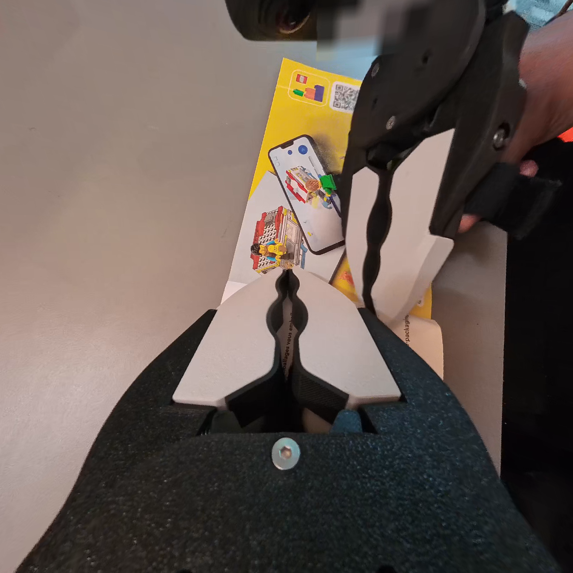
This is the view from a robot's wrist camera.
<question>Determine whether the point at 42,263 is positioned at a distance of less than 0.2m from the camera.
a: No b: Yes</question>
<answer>b</answer>
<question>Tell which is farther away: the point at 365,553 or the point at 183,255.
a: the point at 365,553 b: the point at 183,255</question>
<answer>b</answer>
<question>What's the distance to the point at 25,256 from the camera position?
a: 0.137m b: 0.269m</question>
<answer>a</answer>
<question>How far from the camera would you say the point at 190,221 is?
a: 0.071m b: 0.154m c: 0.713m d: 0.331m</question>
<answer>b</answer>
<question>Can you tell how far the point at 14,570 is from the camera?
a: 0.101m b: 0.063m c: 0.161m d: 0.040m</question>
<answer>a</answer>
